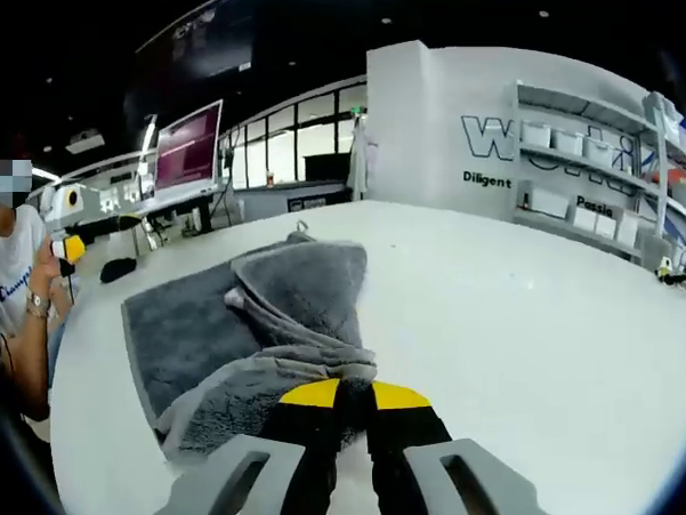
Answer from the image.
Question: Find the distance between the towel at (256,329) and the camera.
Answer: 18.4cm

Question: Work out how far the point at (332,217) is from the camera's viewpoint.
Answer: 72.9cm

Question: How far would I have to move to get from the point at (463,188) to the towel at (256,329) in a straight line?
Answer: 261.6cm

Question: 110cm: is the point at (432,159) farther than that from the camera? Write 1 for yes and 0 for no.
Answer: 1

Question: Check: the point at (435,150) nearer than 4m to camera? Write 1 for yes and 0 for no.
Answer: 1

